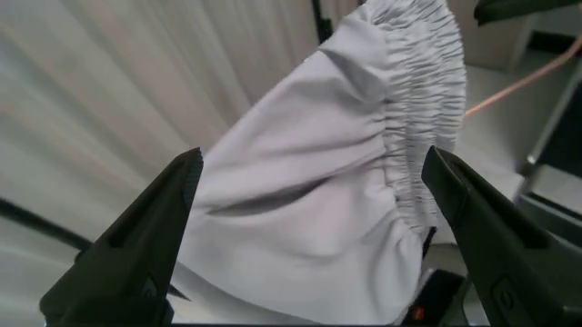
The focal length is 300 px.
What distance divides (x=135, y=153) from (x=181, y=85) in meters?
0.336

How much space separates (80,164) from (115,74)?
35.2 centimetres

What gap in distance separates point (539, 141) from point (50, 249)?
194.2 cm

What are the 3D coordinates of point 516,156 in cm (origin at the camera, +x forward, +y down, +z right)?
(119.7, -3.4, 92.4)

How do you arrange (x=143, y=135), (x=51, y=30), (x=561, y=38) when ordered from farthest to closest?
(x=561, y=38) → (x=143, y=135) → (x=51, y=30)

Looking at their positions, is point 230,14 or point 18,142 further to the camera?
point 230,14

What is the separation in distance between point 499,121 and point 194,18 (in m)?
1.360

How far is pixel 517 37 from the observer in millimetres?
1317

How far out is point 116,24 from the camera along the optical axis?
948 mm

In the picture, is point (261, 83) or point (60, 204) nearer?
point (60, 204)

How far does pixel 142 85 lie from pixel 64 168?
0.398 m

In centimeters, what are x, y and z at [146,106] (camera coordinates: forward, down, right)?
(114.8, -22.8, -56.0)

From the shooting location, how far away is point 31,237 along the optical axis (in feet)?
3.348

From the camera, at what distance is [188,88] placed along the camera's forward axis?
1.240 metres

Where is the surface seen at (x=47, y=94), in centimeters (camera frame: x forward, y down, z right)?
(88.8, -21.4, -73.8)

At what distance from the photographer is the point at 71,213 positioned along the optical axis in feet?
3.691

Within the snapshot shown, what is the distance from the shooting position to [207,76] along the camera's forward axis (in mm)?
1291

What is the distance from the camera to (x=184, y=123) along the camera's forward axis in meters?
1.321

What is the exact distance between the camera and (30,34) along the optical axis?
0.806 m

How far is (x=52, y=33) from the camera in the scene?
33.02 inches

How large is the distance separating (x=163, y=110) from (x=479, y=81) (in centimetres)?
148.7

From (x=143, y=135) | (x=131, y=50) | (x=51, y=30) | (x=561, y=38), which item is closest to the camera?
(x=51, y=30)

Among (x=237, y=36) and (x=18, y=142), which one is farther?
(x=237, y=36)
